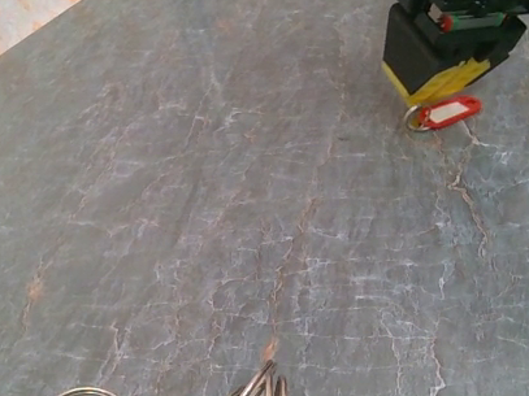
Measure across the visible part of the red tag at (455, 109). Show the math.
Physical size ~ 4.6 cm
Endpoints: (416, 124), (478, 101)
Size in the image = sqrt((478 - 416)**2 + (124 - 101)**2) = 66 px
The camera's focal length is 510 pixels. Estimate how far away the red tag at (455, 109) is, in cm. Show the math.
Depth = focal length * physical size / size in the image = 510 * 4.6 / 66 = 35.5 cm
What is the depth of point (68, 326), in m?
0.308
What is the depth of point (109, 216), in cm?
36.9
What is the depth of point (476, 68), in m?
0.332
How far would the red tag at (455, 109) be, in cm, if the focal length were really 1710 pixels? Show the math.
Depth = focal length * physical size / size in the image = 1710 * 4.6 / 66 = 119.2 cm
